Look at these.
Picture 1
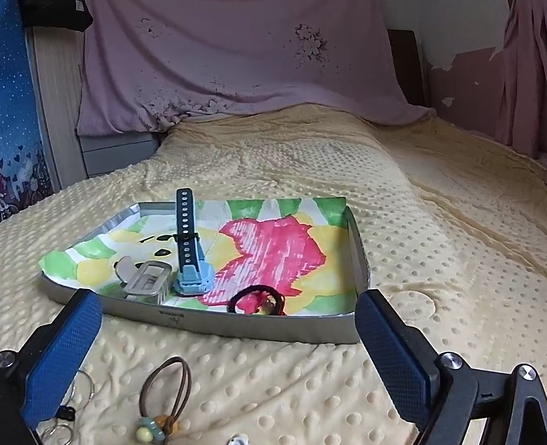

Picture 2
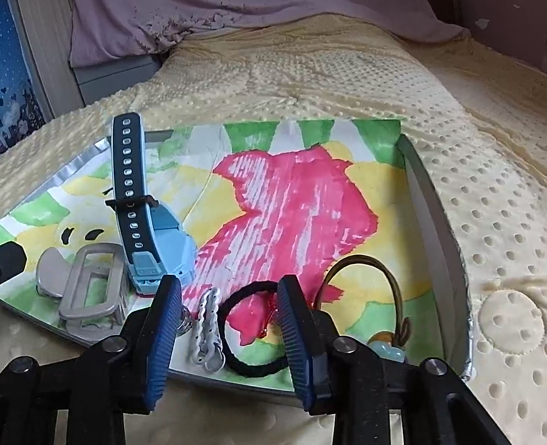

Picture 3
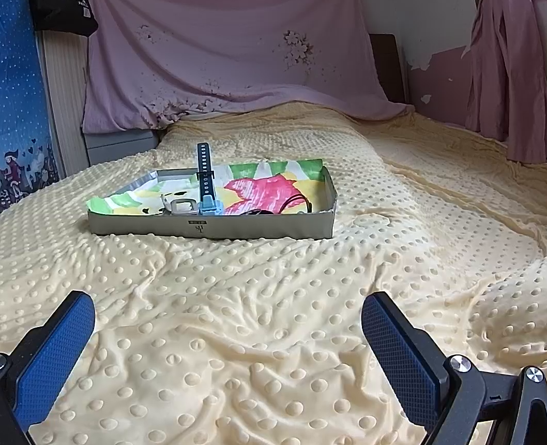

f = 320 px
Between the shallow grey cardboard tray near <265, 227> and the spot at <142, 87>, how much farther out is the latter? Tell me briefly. Roughly 110.8 cm.
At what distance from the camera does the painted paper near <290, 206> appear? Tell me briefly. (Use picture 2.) It's about 25.3 cm away.
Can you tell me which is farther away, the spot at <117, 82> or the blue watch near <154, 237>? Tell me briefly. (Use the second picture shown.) The spot at <117, 82> is the farther one.
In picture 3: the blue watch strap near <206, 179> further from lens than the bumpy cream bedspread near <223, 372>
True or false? True.
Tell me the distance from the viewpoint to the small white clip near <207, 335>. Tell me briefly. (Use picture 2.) It's 15.8 cm away.
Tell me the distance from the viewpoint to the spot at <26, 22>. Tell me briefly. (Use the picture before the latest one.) That's 80.2 cm.
